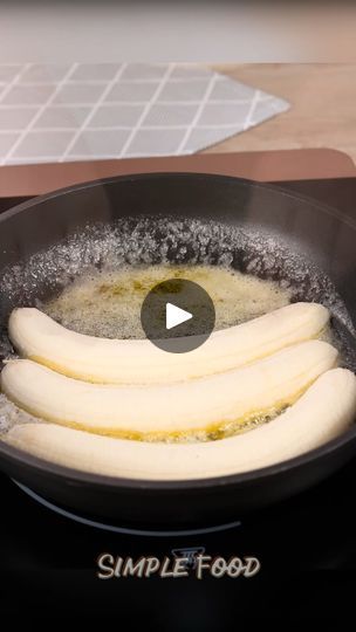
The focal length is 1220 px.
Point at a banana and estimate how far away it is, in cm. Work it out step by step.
Position in the image: (153, 359)
Opposite edges: (20, 352), (322, 329)
Apparent span = √((322 - 20)² + (352 - 329)²) = 303 px
Real span ≈ 17.0 cm
Distance = focal length · real span / apparent span = 1220 · 17.0 / 303 = 68.4 cm
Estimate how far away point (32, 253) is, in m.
0.762
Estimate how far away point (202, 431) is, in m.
0.639
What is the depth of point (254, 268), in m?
0.777
